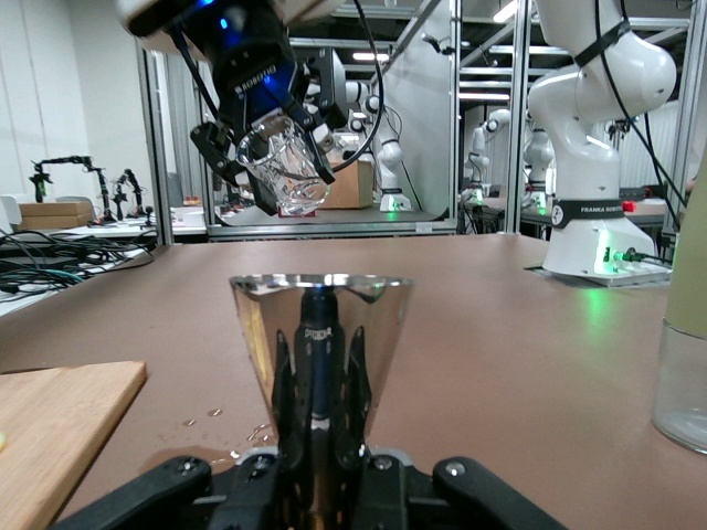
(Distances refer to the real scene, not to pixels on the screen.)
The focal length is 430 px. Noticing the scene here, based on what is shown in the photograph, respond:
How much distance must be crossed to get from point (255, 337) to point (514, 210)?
150.6cm

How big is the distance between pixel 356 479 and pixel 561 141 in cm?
79.7

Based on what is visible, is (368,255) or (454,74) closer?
(368,255)

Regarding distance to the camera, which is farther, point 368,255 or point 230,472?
point 368,255

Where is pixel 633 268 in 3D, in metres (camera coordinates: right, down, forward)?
(0.505, -0.001, 0.777)

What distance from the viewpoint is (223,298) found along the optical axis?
0.72m

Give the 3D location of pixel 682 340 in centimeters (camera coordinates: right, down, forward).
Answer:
(23.0, 5.1, 30.0)

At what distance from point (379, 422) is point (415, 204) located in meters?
2.40

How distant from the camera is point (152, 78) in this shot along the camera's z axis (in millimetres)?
1255

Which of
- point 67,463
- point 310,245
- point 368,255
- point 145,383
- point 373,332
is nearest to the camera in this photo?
point 373,332

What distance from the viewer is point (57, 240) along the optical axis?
110.7cm

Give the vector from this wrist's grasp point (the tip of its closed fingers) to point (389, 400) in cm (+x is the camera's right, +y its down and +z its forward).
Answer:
(3.8, 5.4, 21.3)

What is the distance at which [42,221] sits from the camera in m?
2.19

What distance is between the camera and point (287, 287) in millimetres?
93

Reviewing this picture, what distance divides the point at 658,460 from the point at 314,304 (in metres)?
0.32

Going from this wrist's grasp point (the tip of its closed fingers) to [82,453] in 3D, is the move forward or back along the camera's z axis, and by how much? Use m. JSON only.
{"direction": "forward", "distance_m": 0.120}

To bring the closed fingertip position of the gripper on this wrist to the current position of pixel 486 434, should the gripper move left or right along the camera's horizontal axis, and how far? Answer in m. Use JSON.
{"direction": "right", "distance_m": 0.108}

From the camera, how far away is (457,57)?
6.496 ft

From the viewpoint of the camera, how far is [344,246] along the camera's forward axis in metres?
1.29

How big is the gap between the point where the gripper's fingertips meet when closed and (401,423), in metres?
0.19

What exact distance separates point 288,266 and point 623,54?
2.370 ft

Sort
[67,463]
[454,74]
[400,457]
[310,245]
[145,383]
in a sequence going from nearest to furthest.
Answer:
1. [400,457]
2. [67,463]
3. [145,383]
4. [310,245]
5. [454,74]

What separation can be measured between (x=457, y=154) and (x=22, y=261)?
174.3 centimetres

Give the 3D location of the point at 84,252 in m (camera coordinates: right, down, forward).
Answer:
(-0.696, -0.043, 1.082)

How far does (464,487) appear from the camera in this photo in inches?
4.17

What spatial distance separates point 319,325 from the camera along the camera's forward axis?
0.296 ft

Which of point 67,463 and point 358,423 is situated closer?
point 358,423
